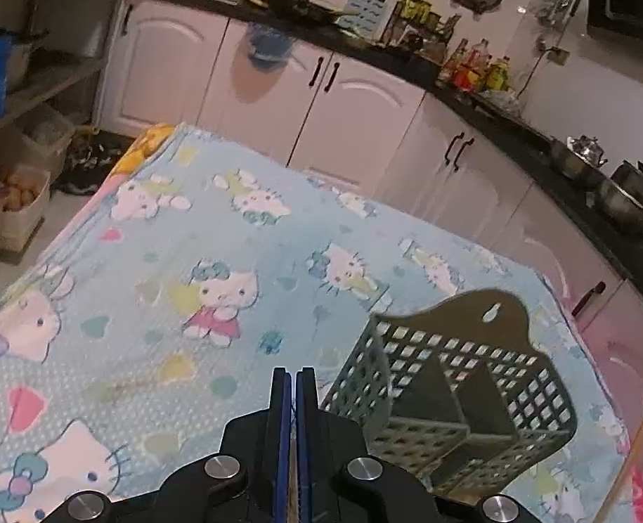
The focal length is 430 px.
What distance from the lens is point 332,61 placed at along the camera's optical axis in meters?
1.534

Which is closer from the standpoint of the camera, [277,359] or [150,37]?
[277,359]

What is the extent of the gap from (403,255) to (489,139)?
77.5cm

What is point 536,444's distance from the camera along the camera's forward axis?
274 mm

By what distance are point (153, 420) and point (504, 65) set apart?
7.091 feet

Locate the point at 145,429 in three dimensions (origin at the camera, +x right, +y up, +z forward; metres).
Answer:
(-0.120, -0.116, 0.265)

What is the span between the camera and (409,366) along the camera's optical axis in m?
0.306

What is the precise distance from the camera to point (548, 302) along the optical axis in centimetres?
72.9

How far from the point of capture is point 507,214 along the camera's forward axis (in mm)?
1059

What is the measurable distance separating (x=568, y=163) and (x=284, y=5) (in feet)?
3.819

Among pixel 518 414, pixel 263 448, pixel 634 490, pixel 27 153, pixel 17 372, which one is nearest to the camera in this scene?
pixel 263 448

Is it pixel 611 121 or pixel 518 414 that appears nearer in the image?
pixel 518 414

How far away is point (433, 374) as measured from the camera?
29.0cm

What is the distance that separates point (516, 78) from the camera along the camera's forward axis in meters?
1.873

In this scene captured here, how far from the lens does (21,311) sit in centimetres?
28.6

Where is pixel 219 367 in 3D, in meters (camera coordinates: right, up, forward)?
(-0.082, -0.086, 0.338)

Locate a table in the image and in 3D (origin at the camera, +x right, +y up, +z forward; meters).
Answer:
[166, 226], at (-0.171, 0.040, 0.457)

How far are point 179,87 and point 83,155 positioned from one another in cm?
46.1

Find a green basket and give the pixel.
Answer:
[461, 401]
